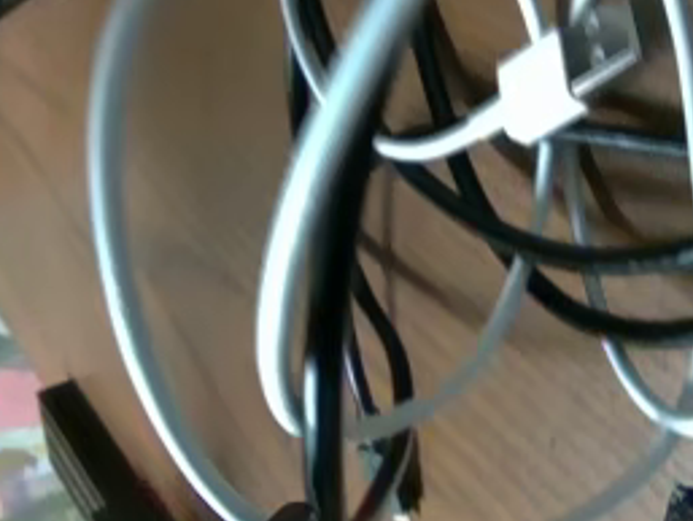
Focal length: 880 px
In the real scene, pixel (14,309) and pixel (82,476) are separated by 17.5 centimetres, point to point.
Comparing pixel (14,309) and pixel (122,368), the smaller distance from the camera belongs to pixel (122,368).
The direct distance between pixel (71,403) and pixel (659,68) works out to 47.3 centimetres.
For pixel (435,311) versus pixel (71,403), the deeper object is pixel (71,403).
The camera is separated from pixel (249,222) by 27.2 centimetres.
Seen from the camera, pixel (82,476) lies at a depth of 50.2 centimetres.
